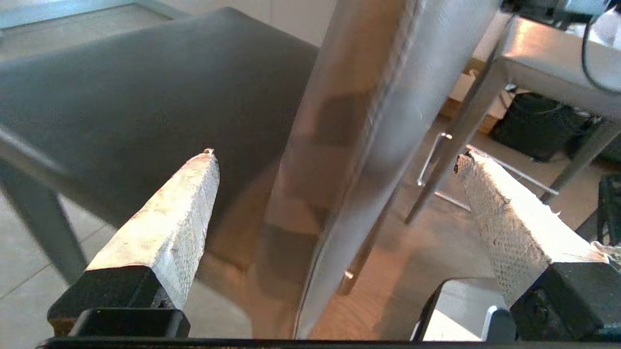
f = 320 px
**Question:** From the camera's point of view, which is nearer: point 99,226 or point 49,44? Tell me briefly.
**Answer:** Point 99,226, it seems.

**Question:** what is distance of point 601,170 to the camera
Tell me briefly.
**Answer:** Looks like 141.3 centimeters.

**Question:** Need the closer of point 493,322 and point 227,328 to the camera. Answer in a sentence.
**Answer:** Point 493,322 is closest.

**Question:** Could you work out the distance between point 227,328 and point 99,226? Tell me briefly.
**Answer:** Straight line: 47.0 centimeters.

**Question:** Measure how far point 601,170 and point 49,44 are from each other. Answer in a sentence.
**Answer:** My estimate is 261.1 centimeters.

